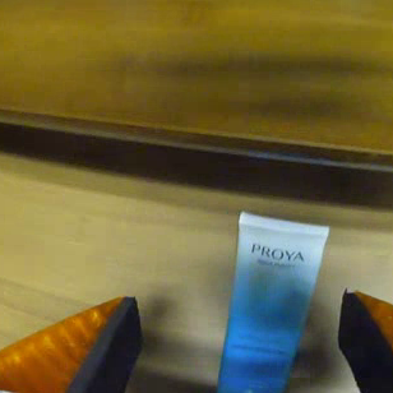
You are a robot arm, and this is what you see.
the spot at (166, 225) z-depth: 246 mm
depth of the spot at (312, 209): 233 mm
depth of the spot at (34, 102): 141 mm
estimated depth of the spot at (373, 189): 230 mm
distance from camera to the spot at (48, 108): 138 mm
